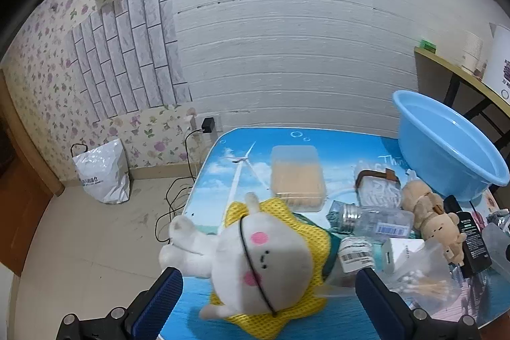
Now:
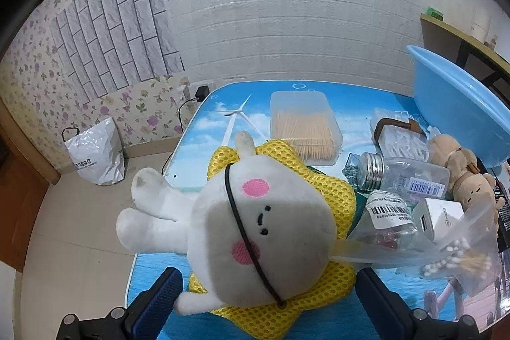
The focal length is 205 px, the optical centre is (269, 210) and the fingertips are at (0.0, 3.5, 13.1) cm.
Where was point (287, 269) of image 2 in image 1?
[279, 291]
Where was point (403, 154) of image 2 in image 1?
[378, 200]
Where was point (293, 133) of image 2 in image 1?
[288, 184]
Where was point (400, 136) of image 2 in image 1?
[377, 184]
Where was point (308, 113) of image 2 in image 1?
[301, 165]
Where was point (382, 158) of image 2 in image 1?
[357, 208]
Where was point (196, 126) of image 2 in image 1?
[208, 171]
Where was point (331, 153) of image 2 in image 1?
[318, 202]
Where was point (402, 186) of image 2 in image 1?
[372, 229]
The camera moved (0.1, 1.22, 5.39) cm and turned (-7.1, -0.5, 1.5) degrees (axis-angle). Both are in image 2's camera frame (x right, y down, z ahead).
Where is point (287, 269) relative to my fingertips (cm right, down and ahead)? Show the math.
In image 1: (279, 291)
Lens distortion: small
With the camera's turn undone = (279, 291) rotated by (7.1, 0.5, -1.5) degrees = (282, 263)
Disparity in y = 263 − 269 = -6 px, too small to triangulate
Estimated depth ≈ 9.2 cm
Right of the camera = (x − centre x) × depth ÷ focal length = (287 − 269) × 9.2 ÷ 205 = 0.8 cm
Down from the camera = (y − centre y) × depth ÷ focal length = (269 − 210) × 9.2 ÷ 205 = 2.6 cm
Offset = (right, down, depth) − fingertips = (0.8, 2.6, 9.2) − (0.0, 3.5, 13.1) = (0.8, -0.9, -3.9) cm
Would the fingertips close on that exact spot? maybe
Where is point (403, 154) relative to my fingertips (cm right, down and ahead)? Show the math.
In image 1: (378, 200)
Lens distortion: too large to triangulate
Estimated depth ≈ 15.4 cm
Right of the camera ≈ 12.3 cm
Down from the camera ≈ -5.1 cm
Offset = (right, down, depth) − fingertips = (12.3, -5.1, 15.4) − (0.0, 3.5, 13.1) = (12.3, -8.6, 2.3) cm
Would the fingertips close on that exact spot? no
